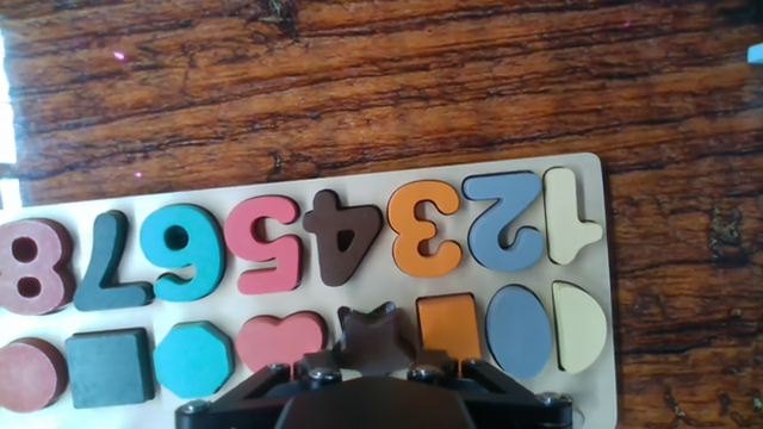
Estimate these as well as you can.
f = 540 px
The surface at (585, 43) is 0 millimetres above the table.
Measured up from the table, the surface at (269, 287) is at 20 millimetres.
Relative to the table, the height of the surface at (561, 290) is 17 millimetres.
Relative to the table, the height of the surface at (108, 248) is 19 millimetres.
